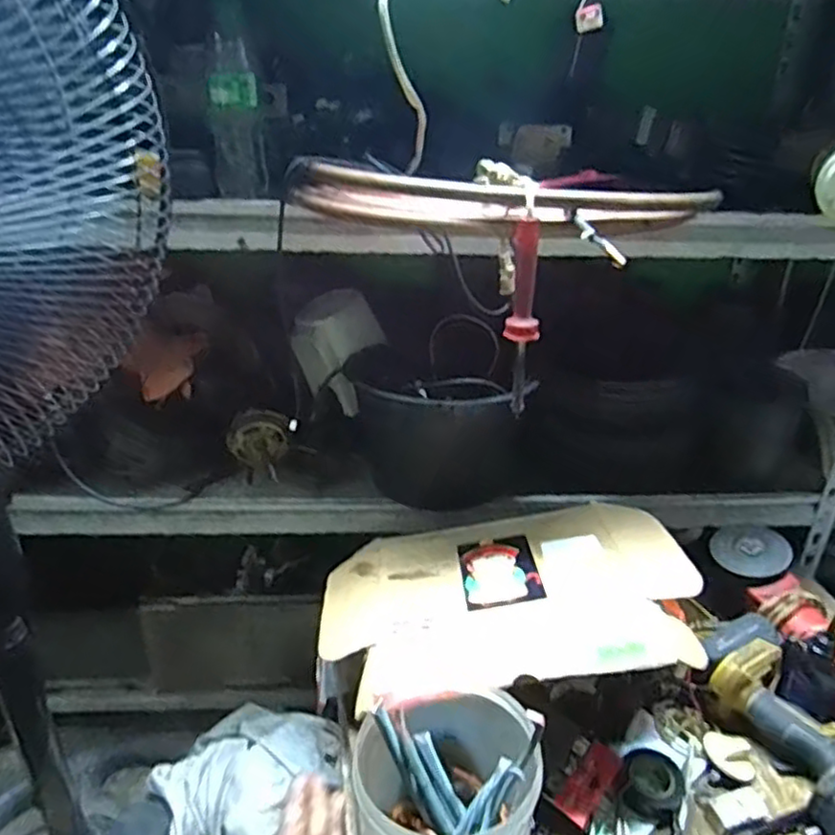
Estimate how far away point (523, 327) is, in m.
0.603
